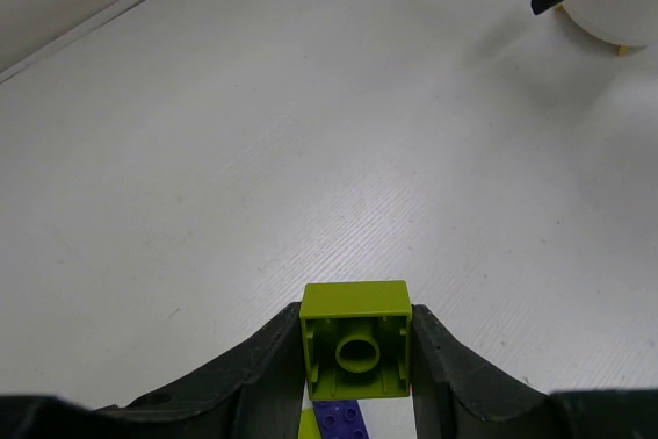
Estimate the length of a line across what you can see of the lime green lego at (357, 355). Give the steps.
True size: about 3.5 cm
Opposite edges: (354, 283), (359, 398)
Apparent size = sqrt((359 - 354)^2 + (398 - 283)^2) = 115 px
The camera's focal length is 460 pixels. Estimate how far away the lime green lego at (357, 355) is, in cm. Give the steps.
Depth = focal length * true size / apparent size = 460 * 3.5 / 115 = 14.0 cm
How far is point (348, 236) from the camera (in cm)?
38.7
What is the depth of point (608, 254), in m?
0.41
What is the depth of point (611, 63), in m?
0.51
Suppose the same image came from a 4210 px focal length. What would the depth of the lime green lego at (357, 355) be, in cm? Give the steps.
Depth = focal length * true size / apparent size = 4210 * 3.5 / 115 = 128.1 cm
